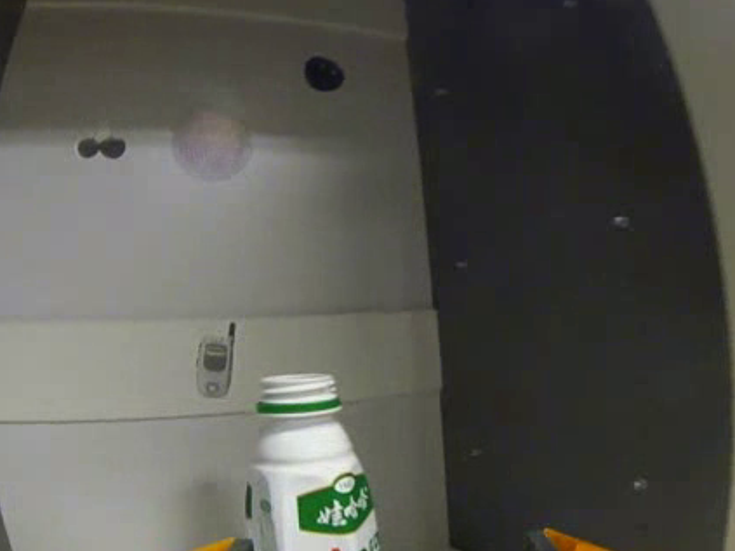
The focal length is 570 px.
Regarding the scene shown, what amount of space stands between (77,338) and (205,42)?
291 millimetres

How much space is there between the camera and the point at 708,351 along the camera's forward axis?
0.732ft

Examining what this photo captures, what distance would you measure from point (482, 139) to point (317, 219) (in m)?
0.145

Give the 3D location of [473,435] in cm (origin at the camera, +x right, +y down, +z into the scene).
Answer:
(8.2, 14.2, 41.1)

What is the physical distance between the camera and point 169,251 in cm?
38.5

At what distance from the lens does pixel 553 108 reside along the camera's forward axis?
1.050 feet

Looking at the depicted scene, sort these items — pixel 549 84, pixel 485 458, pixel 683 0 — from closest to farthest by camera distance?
pixel 683 0, pixel 549 84, pixel 485 458

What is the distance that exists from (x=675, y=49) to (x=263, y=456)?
29.7cm

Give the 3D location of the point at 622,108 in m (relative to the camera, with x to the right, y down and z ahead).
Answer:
(0.138, -0.103, 0.266)

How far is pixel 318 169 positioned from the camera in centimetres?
44.1

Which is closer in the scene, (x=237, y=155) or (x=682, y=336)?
(x=682, y=336)

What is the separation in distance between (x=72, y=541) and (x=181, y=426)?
136 mm

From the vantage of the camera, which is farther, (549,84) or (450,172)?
(450,172)

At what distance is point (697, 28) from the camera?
204 millimetres

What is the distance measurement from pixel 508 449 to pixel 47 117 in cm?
45.0

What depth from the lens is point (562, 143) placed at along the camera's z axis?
316 mm

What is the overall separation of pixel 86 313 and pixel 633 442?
36.2 cm

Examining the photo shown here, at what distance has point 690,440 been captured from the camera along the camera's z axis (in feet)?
0.755

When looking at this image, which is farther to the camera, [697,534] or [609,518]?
[609,518]

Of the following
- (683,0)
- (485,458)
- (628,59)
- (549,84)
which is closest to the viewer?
(683,0)

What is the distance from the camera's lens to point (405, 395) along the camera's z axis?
1.433ft

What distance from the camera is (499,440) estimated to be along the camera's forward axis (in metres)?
0.382

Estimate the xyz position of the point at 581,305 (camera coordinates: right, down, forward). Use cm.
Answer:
(12.5, 2.0, 30.8)
